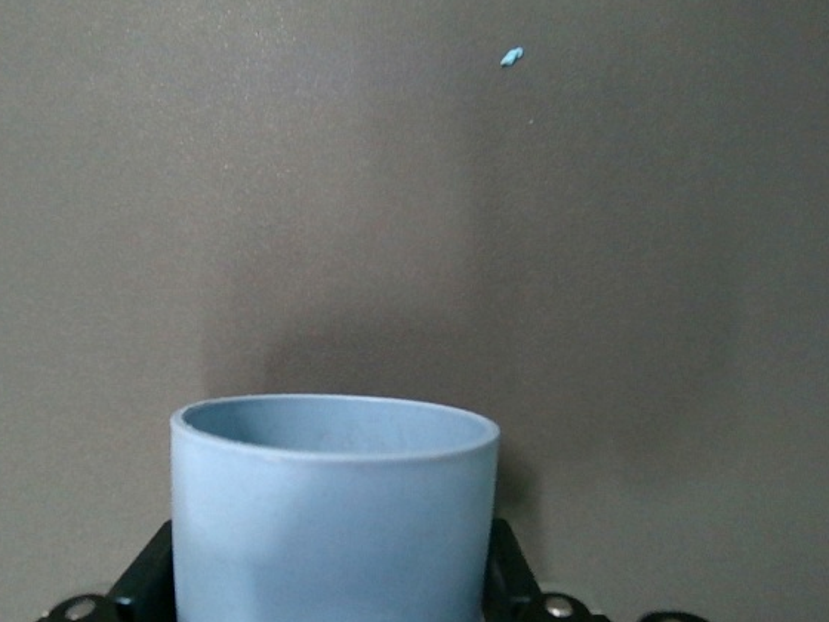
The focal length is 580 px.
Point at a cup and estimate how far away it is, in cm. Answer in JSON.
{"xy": [333, 514], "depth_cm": 11.0}
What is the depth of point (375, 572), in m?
0.112
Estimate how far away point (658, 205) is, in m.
0.170
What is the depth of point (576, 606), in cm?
10.7
